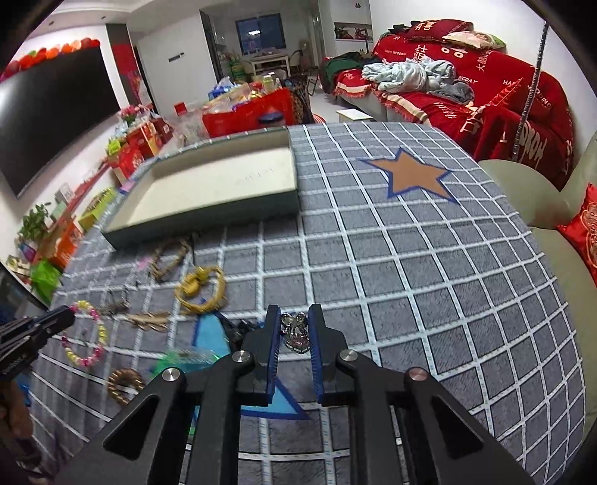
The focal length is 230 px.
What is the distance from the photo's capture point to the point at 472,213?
0.224 meters

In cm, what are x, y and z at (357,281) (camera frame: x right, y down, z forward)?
(5.6, 2.3, 19.2)

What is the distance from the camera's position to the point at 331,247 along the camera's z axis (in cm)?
22.0

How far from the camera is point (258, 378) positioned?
0.215 ft

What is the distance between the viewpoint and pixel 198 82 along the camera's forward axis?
3.290 m

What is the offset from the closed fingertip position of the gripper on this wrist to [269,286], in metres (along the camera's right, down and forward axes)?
(-0.021, -0.009, 0.072)

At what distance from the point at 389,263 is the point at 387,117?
4.950 ft

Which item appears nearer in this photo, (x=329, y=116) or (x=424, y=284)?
(x=424, y=284)

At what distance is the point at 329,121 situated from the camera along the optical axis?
6.224ft

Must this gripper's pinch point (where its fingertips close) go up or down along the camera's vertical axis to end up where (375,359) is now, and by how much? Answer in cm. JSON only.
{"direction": "down", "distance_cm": 4.0}

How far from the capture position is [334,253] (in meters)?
0.215

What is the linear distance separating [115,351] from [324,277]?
0.230 m

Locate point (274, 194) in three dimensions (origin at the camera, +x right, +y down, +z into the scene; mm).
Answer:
(-18, -63, 231)

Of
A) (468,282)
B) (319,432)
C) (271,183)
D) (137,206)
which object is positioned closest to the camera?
(319,432)

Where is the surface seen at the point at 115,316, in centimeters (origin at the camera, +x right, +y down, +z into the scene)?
(-20.2, 7.0, 19.8)

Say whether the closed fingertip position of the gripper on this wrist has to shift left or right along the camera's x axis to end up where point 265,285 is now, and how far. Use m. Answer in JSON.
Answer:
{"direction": "left", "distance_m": 0.025}

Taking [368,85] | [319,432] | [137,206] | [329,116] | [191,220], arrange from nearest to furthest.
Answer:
[319,432], [191,220], [137,206], [368,85], [329,116]

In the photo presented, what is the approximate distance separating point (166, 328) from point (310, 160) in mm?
300

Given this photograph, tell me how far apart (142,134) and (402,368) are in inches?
109.20

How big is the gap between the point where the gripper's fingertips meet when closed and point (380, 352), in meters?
0.077

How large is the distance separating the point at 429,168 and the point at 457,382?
0.301 metres

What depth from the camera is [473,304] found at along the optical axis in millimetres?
156

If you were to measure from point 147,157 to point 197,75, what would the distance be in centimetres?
268.5

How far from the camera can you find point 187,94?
11.088 feet

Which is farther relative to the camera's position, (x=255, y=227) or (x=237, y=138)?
(x=237, y=138)

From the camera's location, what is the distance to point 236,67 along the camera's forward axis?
13.630ft

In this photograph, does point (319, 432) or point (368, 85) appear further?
point (368, 85)
